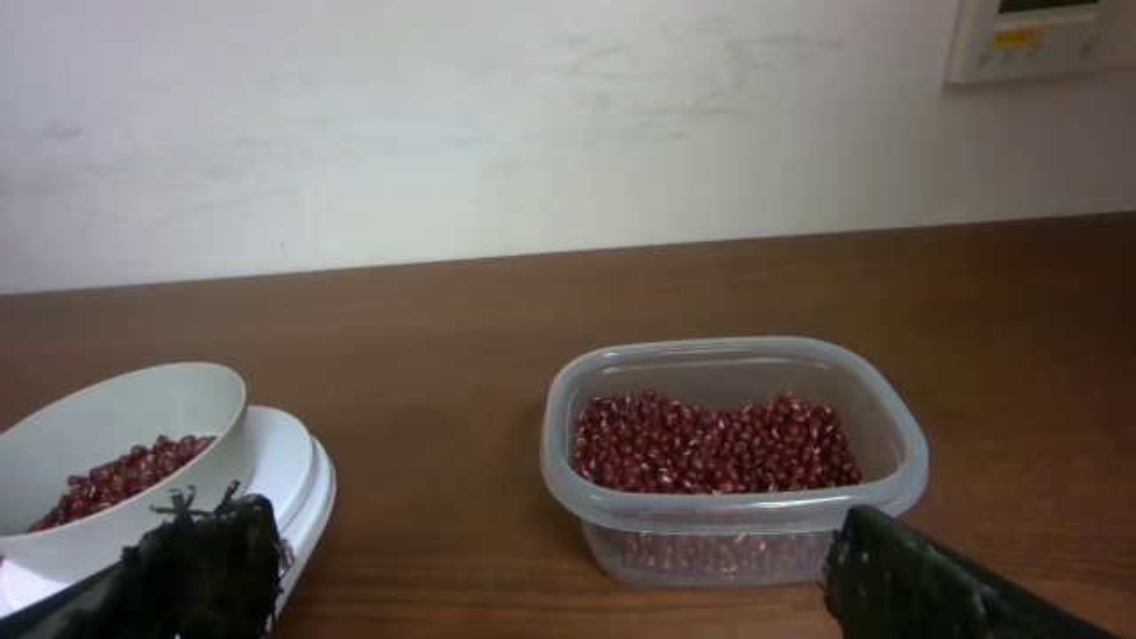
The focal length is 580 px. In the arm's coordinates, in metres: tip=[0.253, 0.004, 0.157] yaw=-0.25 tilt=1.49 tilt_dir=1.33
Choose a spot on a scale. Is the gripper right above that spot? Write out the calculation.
Scale: pixel (293, 473)
Going straight down, the gripper lands: below the image
Gap right in the image ≈ -0.160 m
Gap up in the image ≈ 0.162 m
Image right, in the arm's axes = (cos(yaw), sin(yaw)) = (cos(-0.25), sin(-0.25)) = (0.969, -0.247)
Image up, in the arm's axes = (-sin(yaw), cos(yaw)) = (0.247, 0.969)
Move = gap right · image right + gap up · image up = -0.160 · (0.969, -0.247) + 0.162 · (0.247, 0.969) = (-0.115, 0.196) m
Goal = tip + move = (0.253, 0.004) + (-0.115, 0.196) = (0.138, 0.200) m
Distance to move = √((-0.115)² + 0.196²) = 0.227 m
Lined up (within 0.02 m)? 0.227 ≥ 0.02, so no
